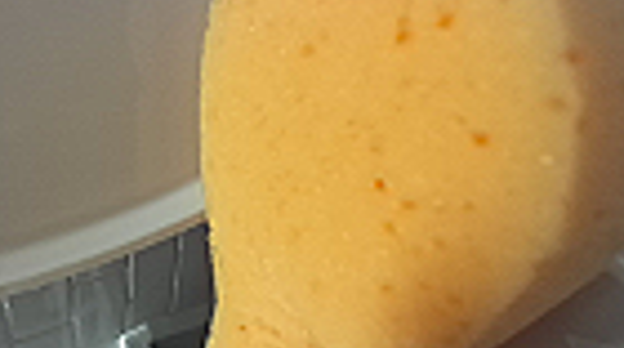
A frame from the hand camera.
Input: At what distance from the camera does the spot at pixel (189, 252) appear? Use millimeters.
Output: About 659 mm
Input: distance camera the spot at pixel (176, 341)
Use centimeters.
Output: About 71.3 cm
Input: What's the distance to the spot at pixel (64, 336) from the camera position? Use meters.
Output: About 0.587 m
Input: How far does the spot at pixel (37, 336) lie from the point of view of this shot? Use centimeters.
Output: About 55.8 cm
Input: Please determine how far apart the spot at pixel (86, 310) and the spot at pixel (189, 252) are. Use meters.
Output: About 0.171 m
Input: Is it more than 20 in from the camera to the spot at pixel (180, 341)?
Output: Yes
